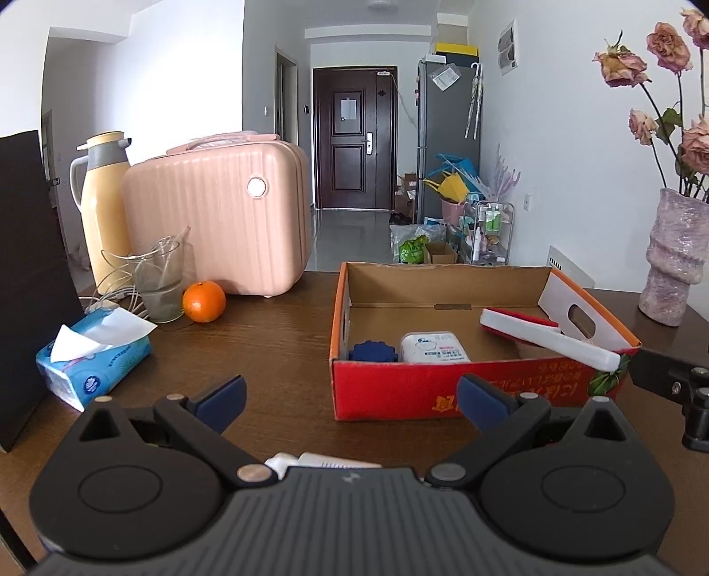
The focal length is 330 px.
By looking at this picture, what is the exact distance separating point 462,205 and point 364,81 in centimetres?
292.3

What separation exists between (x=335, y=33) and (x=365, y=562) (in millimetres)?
4859

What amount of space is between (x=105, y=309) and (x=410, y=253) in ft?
7.637

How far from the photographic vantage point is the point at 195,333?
418 millimetres

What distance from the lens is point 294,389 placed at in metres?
0.328

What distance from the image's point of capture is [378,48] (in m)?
3.616

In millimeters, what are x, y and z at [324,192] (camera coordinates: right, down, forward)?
(-418, -1502, 4699)

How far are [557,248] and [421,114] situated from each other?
1932 millimetres

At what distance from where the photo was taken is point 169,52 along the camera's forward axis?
6.639 feet

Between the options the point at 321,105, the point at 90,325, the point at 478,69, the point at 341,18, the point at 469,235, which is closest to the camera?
the point at 90,325

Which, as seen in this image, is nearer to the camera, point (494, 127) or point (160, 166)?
point (160, 166)

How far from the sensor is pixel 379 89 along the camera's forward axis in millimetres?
3936

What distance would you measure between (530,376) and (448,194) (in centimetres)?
250.1

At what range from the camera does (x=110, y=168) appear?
455mm

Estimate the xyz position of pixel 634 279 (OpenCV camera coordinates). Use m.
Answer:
(0.867, -0.048, 0.742)

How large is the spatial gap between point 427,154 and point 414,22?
223.5 centimetres

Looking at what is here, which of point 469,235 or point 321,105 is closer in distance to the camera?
point 469,235

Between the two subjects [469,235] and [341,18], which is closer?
[469,235]

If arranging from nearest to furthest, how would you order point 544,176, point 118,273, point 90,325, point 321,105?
point 90,325
point 118,273
point 544,176
point 321,105

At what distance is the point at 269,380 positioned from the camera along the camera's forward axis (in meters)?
0.339

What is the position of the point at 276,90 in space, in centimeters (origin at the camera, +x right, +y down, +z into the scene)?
(-80.4, -216.1, 294.5)

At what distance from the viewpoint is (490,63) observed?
6.575 feet

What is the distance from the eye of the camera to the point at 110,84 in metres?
2.155
